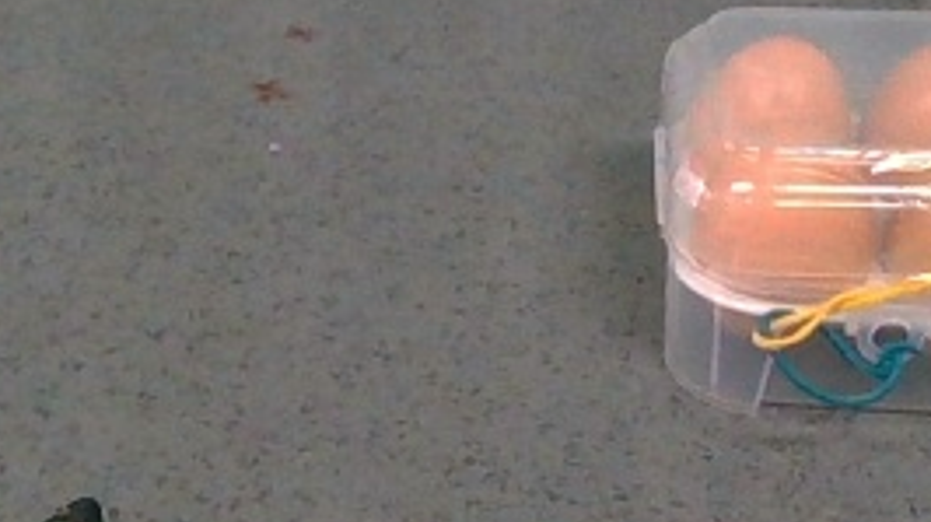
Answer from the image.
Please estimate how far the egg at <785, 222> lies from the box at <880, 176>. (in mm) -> Roughly 23 millimetres in a straight line.
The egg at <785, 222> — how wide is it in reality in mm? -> Best guess: 43 millimetres.
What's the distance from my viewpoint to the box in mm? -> 306 millimetres from the camera.
